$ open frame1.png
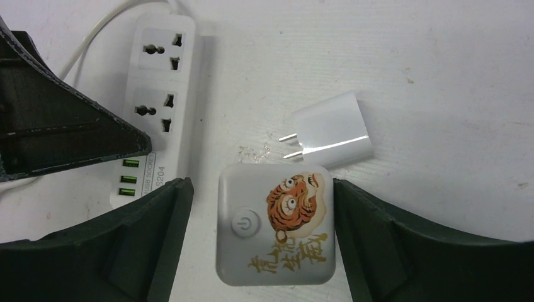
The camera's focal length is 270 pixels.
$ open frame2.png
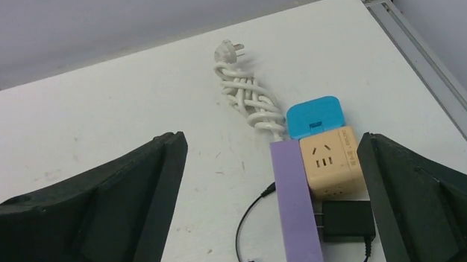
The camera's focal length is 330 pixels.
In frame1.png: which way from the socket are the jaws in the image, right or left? right
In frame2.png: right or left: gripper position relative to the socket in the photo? left
